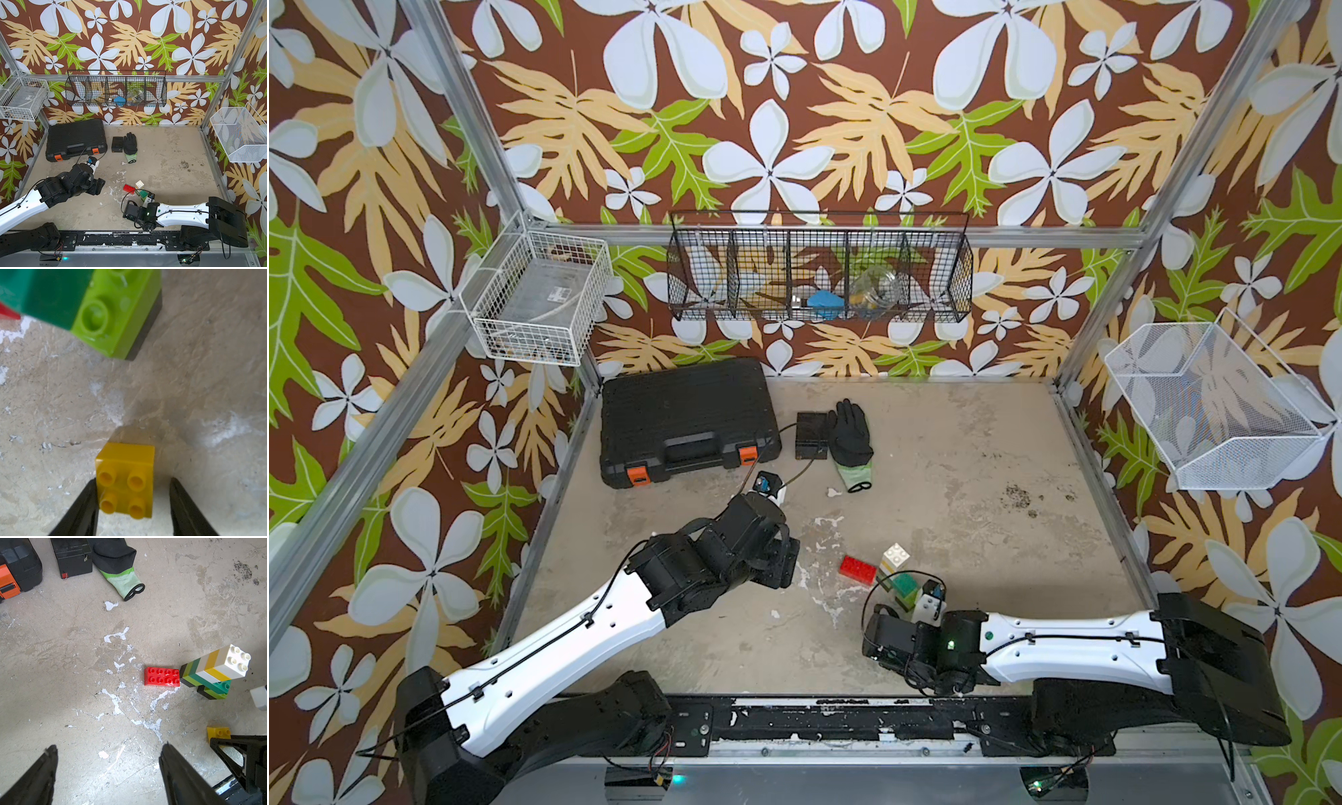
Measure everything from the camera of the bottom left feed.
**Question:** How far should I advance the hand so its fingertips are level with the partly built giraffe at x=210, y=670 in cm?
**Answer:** about 13.5 cm

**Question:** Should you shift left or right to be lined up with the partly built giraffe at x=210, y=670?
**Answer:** right

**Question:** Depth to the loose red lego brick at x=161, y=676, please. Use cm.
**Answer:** about 28.3 cm

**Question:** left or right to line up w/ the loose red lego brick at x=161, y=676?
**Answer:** right

